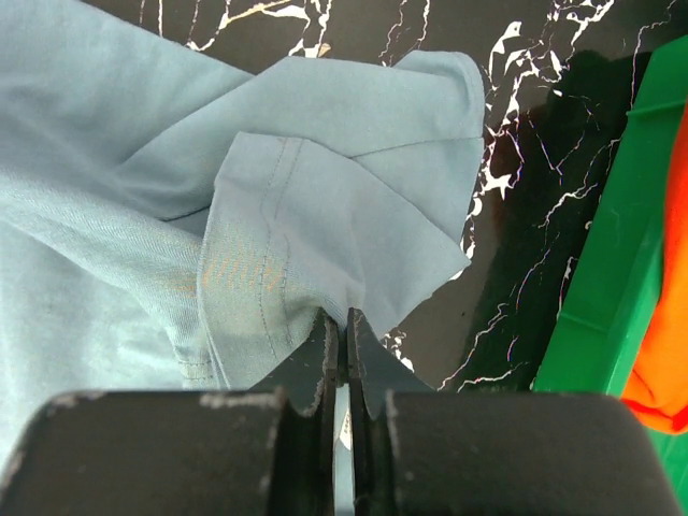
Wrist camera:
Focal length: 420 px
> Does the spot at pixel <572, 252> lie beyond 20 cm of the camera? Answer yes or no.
yes
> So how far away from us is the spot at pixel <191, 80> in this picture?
Roughly 19.2 cm.
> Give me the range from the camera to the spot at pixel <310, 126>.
20.0 cm from the camera.
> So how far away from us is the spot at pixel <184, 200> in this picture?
Approximately 19.5 cm.
